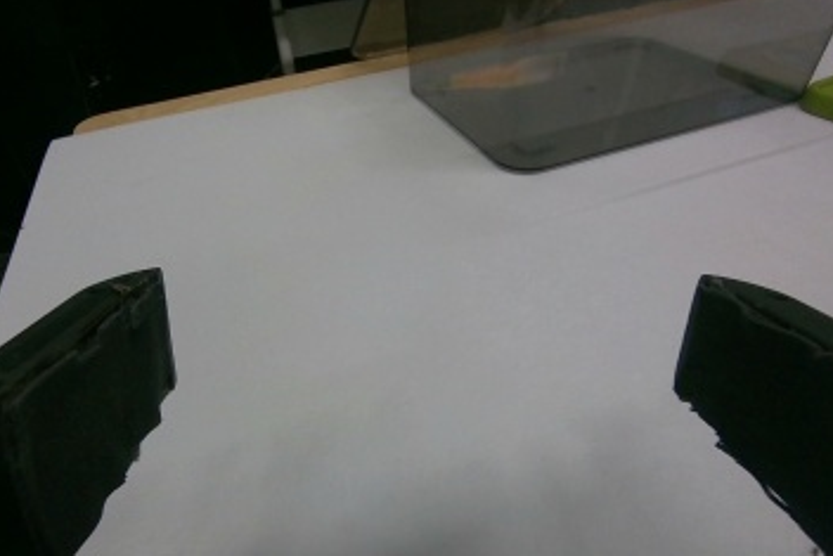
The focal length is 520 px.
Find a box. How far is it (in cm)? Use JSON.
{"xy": [607, 69], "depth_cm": 26.7}
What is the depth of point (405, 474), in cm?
16.3
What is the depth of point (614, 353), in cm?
19.2
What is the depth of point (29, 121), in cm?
121.7
